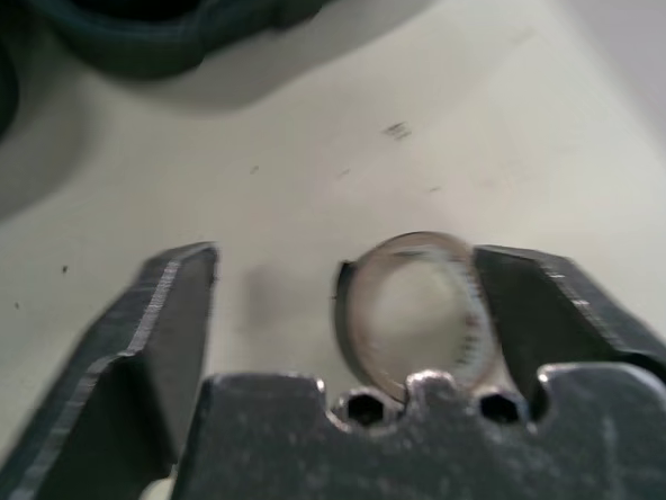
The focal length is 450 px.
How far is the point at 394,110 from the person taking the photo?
5.77 inches

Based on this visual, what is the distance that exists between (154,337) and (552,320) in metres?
0.063

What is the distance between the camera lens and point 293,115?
139 millimetres

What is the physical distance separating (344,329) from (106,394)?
7.3cm

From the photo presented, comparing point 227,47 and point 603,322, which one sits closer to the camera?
point 603,322

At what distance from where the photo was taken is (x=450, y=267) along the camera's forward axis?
13.2 centimetres

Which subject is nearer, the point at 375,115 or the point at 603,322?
the point at 603,322

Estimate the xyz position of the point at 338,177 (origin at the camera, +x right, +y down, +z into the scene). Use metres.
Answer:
(0.001, -0.022, 0.137)

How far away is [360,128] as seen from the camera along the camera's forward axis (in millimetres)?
143

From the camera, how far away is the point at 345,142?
0.461ft

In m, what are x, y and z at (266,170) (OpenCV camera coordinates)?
(-0.020, -0.024, 0.132)

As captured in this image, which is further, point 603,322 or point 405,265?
point 405,265

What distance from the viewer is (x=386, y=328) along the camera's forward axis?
0.124 m

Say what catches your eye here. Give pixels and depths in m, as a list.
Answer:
- roll (347, 320): 0.121 m

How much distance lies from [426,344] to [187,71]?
109mm

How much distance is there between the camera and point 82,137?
12.6 centimetres

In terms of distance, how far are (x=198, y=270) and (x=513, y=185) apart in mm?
110

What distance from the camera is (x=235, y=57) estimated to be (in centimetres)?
14.0
